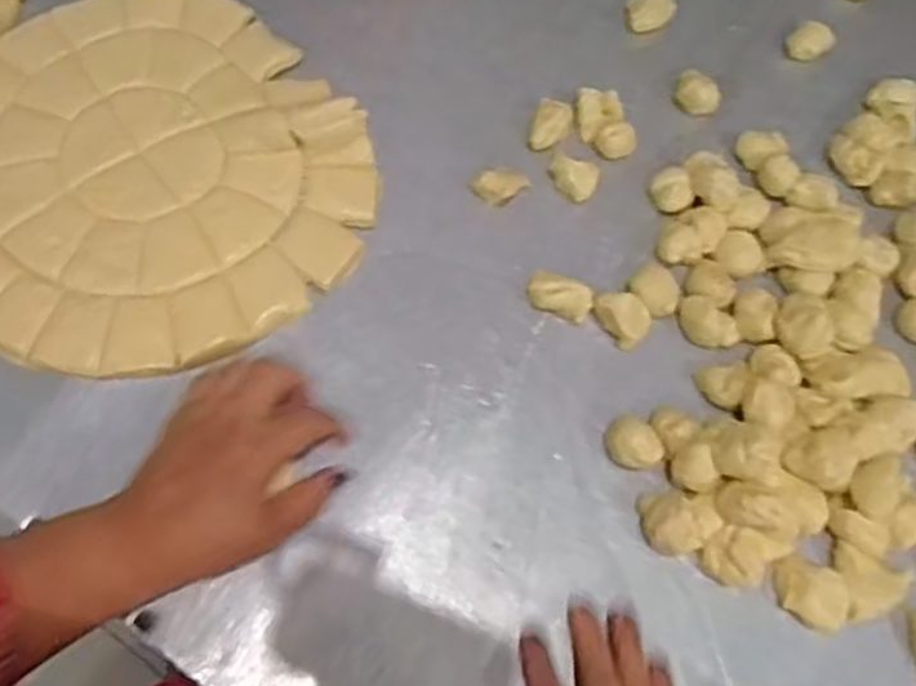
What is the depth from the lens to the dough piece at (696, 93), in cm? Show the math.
Edge pixels: (672, 95), (722, 95)
Actual size across the line of sight ≈ 3.6 cm
Size in the image = 722 - 672 = 50 px
Focal length ≈ 860 px
Distance from the camera = focal length * actual size / size in the image = 860 * 3.6 / 50 = 61.9 cm
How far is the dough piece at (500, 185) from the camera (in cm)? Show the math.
Edge pixels: (471, 183), (527, 189)
Actual size across the line of sight ≈ 3.8 cm
Size in the image = sqrt((527 - 471)^2 + (189 - 183)^2) = 56 px
Distance from the camera = focal length * actual size / size in the image = 860 * 3.8 / 56 = 58.4 cm
